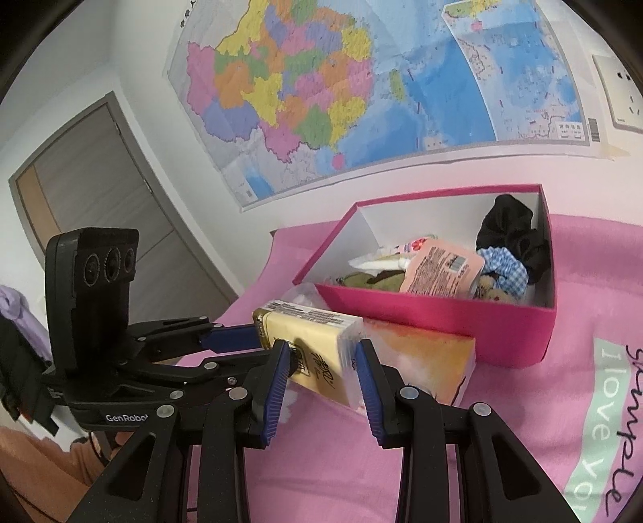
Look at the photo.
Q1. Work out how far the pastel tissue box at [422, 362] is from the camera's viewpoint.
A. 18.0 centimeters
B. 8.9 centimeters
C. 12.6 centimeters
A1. A

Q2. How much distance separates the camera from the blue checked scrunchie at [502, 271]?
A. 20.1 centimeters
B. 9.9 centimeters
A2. A

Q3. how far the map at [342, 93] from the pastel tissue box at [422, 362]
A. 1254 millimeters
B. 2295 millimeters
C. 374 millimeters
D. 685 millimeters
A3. C

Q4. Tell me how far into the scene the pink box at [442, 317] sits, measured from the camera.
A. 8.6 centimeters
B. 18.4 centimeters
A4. B

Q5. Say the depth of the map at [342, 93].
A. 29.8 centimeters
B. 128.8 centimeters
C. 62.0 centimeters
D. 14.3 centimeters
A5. A

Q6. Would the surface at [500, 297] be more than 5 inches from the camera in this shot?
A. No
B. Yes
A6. B

